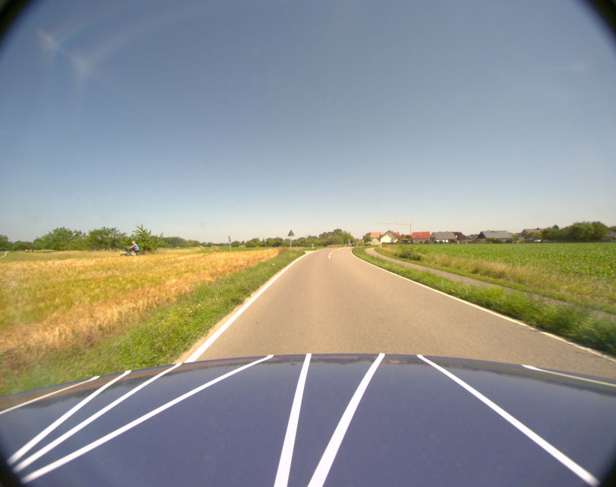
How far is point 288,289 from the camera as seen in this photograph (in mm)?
7769

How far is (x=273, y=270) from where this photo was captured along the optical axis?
10.6 m

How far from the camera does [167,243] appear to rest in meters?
32.5

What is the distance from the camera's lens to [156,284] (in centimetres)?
827

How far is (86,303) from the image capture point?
241 inches

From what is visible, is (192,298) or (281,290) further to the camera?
(281,290)

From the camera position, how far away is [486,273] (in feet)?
37.4

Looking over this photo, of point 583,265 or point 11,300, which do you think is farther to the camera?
point 583,265

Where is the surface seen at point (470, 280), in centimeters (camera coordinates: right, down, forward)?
(797, 173, 1070)

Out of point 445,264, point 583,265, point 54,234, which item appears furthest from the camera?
point 54,234

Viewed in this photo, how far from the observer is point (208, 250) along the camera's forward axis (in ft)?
84.1

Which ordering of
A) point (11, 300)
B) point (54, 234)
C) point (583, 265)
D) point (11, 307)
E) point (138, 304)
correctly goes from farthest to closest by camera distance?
point (54, 234)
point (583, 265)
point (11, 300)
point (11, 307)
point (138, 304)

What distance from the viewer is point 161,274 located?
36.7ft

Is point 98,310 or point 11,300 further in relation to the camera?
point 11,300

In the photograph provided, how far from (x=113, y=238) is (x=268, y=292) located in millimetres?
46201

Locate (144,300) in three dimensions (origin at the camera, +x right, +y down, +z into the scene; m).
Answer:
(-4.27, 1.40, 5.60)

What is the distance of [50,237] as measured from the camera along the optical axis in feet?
234

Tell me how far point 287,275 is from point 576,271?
60.7ft

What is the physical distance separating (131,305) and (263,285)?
12.8 ft

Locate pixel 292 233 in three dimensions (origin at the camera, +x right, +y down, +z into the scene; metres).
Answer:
(-1.88, -1.35, 24.34)

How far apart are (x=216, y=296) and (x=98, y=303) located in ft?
10.9

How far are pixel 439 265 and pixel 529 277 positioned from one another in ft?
21.3

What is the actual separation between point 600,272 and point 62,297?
25.7 meters
